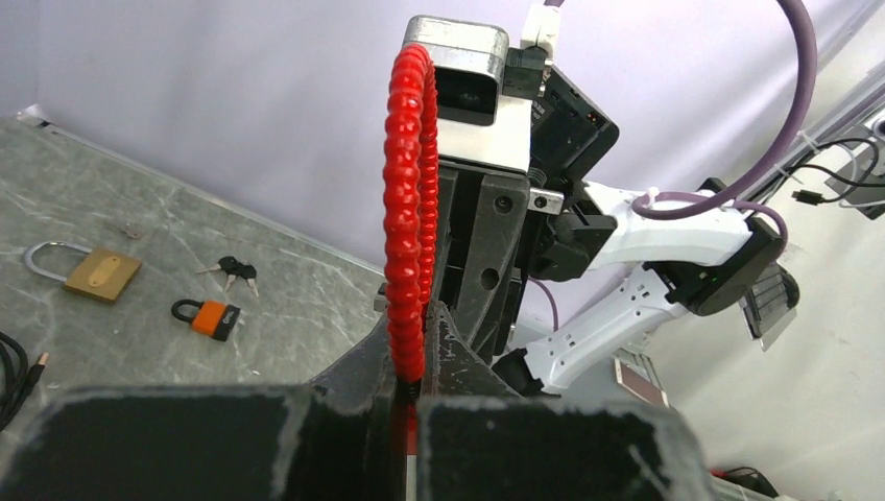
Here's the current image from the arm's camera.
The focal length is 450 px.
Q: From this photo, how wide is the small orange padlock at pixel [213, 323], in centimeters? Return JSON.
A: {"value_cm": 3.9}
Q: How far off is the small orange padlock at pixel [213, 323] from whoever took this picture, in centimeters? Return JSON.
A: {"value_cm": 53.5}
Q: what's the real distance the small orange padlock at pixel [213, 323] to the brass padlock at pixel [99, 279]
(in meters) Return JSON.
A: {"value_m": 0.129}
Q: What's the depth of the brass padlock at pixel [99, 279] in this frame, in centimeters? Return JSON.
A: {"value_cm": 50.1}
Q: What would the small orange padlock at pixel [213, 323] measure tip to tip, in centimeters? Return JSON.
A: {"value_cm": 7.7}
